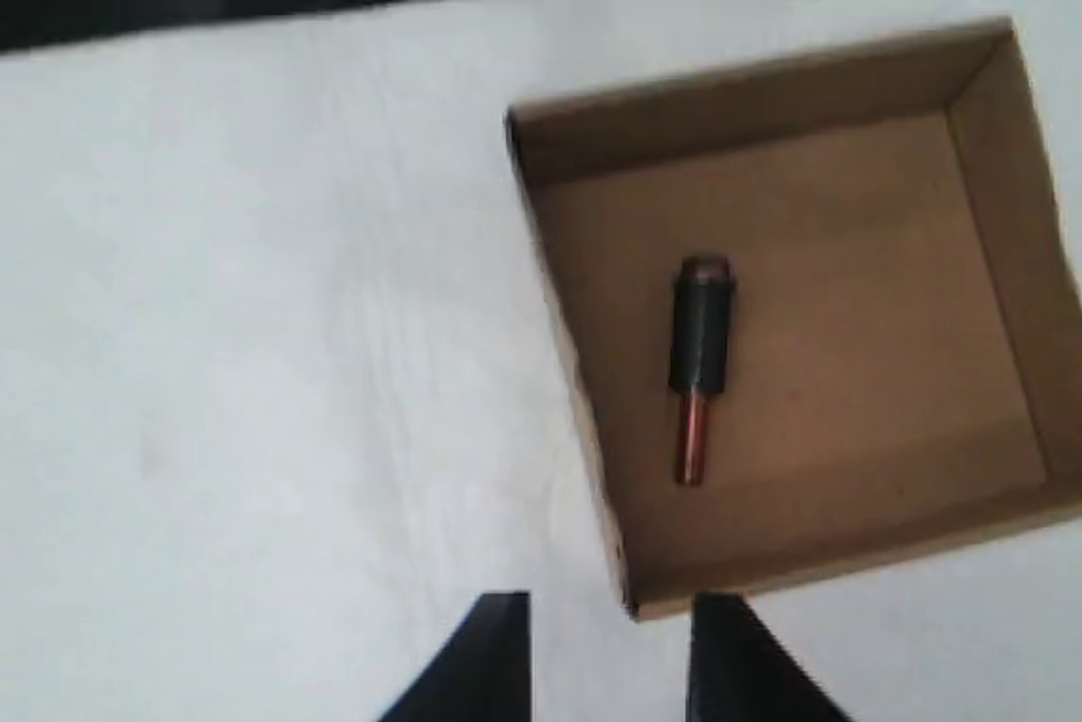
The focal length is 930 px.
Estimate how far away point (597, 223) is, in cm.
32.3
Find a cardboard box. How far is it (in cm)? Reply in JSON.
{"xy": [920, 405], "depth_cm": 32.5}
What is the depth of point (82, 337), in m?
0.300
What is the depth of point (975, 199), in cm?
33.3
